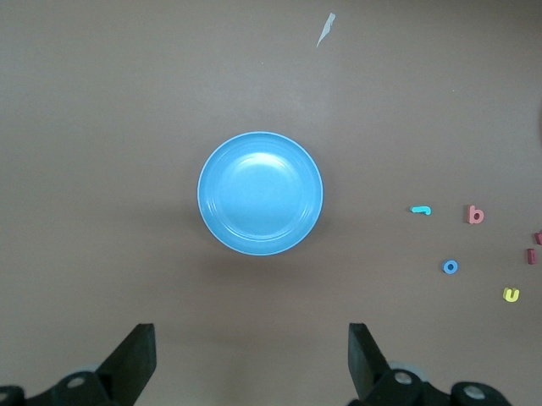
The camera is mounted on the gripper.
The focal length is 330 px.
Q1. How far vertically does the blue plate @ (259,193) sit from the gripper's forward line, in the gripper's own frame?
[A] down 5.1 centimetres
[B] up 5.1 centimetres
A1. [B]

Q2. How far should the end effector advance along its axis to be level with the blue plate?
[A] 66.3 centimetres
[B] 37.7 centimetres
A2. [B]

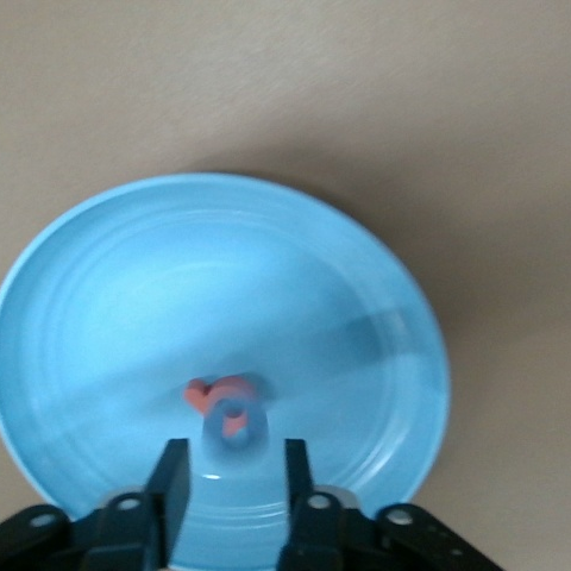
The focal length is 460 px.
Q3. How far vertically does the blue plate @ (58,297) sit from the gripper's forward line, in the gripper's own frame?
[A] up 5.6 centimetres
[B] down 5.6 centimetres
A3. [A]

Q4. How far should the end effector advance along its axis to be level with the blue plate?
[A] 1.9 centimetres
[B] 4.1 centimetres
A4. [B]

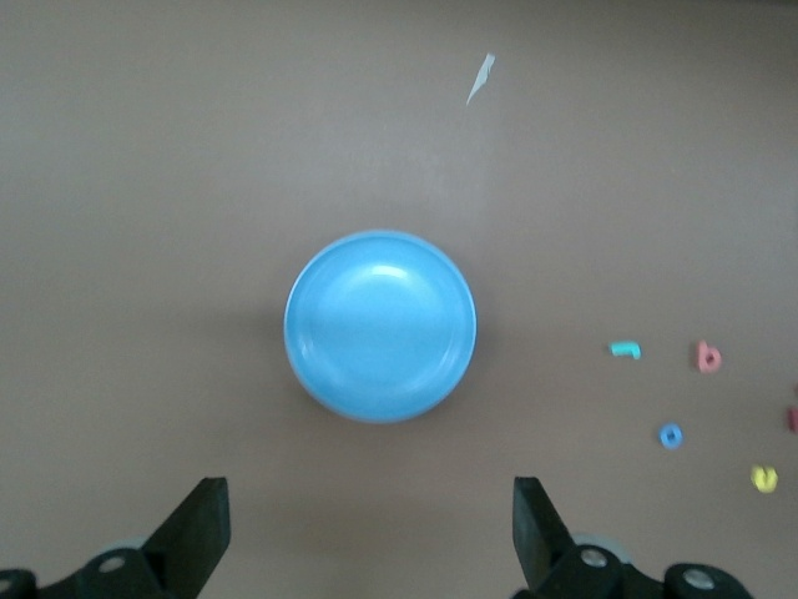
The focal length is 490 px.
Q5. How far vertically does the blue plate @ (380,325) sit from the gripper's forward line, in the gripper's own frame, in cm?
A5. up 1.0 centimetres

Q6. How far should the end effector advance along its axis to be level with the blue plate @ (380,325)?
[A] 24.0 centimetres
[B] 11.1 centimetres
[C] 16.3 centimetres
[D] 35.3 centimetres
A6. [D]

